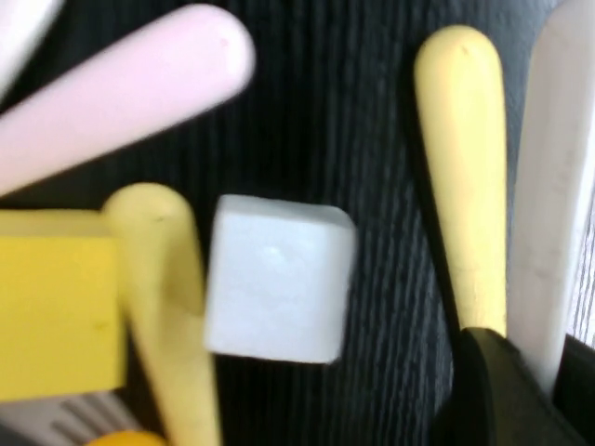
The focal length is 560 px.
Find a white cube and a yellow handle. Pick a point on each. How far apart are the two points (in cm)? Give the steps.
White cube: at (284, 255), depth ≈ 13.7 cm
Yellow handle: at (459, 90), depth ≈ 15.0 cm
Offset across the image ≈ 6.4 cm
Depth offset = 15.0 − 13.7 = 1.3 cm
Total distance = √(offset across the image² + depth offset²) = √(6.4² + 1.3²) = 6.5 cm
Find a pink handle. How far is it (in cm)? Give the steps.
Position in the image: (189, 60)
Edge pixels: (95, 56), (137, 140)
Apparent size = √((137 − 95)² + (140 − 56)²) = 94 px
True size ≈ 2.2 cm
Depth = focal length × true size / apparent size = 560 × 2.2 / 94 = 13.1 cm
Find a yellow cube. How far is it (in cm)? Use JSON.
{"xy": [60, 324], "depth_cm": 12.0}
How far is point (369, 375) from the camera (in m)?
0.09
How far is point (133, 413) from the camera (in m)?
0.16
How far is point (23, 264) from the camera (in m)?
0.12
